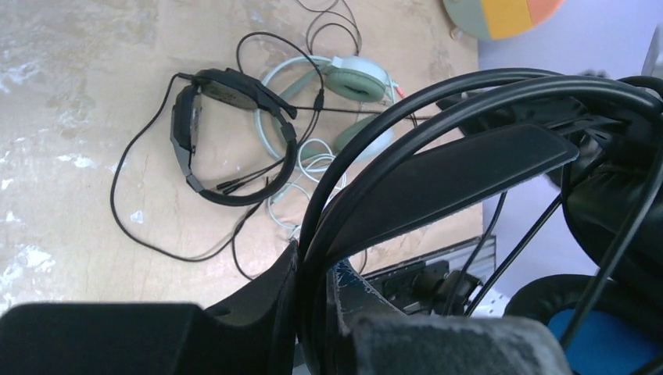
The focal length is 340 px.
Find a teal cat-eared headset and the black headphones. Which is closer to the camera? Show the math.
Teal cat-eared headset: at (357, 80), depth: about 52.8 cm
Black headphones: at (228, 86), depth: about 42.8 cm
Depths: 42.8 < 52.8
Closer to the camera: black headphones
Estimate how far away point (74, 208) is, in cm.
40.8
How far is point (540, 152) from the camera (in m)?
0.110
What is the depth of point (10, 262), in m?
0.379
